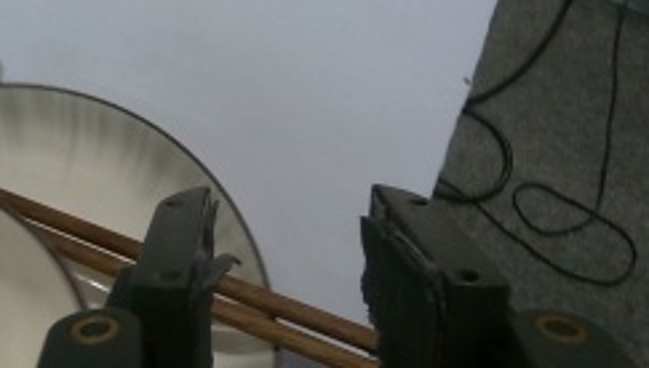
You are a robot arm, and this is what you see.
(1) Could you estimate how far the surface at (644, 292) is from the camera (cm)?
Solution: 99.6
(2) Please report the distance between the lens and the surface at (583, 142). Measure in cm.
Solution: 108.1
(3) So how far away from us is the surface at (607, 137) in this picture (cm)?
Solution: 109.7
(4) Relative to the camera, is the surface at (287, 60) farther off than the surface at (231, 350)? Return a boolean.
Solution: True
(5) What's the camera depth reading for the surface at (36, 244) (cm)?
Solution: 13.4
